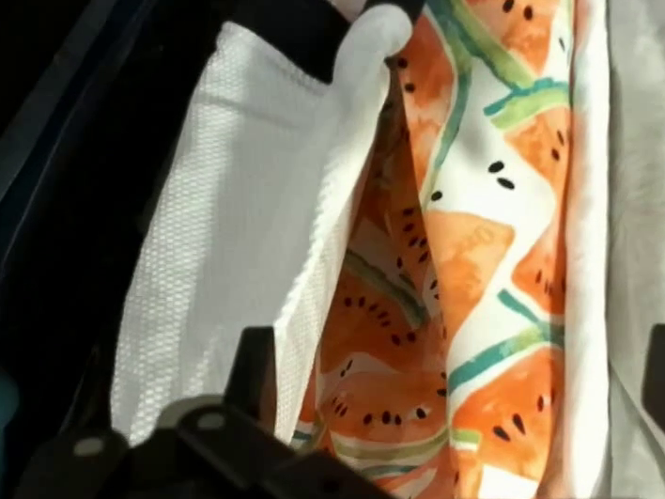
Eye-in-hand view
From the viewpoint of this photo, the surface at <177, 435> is 4.4 in away.
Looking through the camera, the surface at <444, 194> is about 9.5 in away.
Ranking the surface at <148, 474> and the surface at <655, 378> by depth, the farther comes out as the surface at <655, 378>.
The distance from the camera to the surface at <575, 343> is 9.7 in.
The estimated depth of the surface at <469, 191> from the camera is 9.4 in.
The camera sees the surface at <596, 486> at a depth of 9.2 in.
